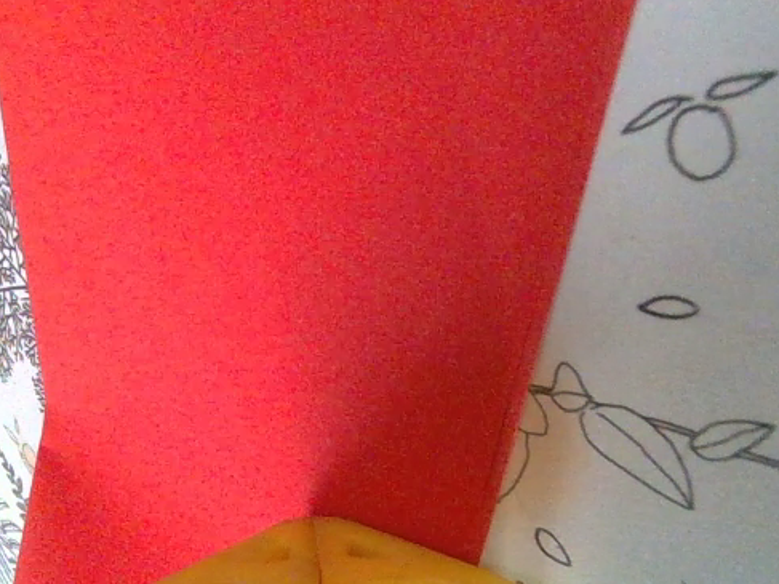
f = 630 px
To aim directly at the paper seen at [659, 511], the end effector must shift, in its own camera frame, up.
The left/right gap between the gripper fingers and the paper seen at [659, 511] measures 3 cm to the right.
